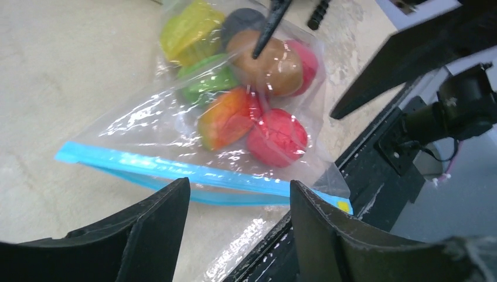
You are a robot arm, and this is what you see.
Okay, and how long is the orange-green fruit @ [230, 117]? around 7.8 centimetres
What does the orange-green fruit @ [230, 117] measure across? around 4.9 centimetres
